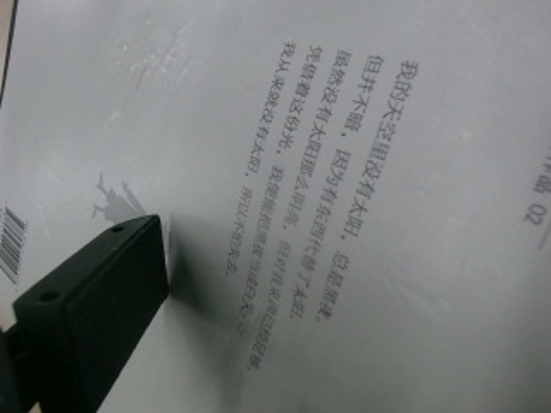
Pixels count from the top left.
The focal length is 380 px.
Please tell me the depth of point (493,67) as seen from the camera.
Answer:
about 5.5 cm
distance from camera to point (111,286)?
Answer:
about 7.2 cm
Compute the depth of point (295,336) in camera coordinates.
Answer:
about 7.2 cm
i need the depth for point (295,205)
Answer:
about 7.1 cm
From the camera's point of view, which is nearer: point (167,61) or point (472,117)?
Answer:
point (472,117)
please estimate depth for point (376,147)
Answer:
about 6.3 cm
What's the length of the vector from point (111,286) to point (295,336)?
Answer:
about 3.6 cm
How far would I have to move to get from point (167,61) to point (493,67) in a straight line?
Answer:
about 7.5 cm
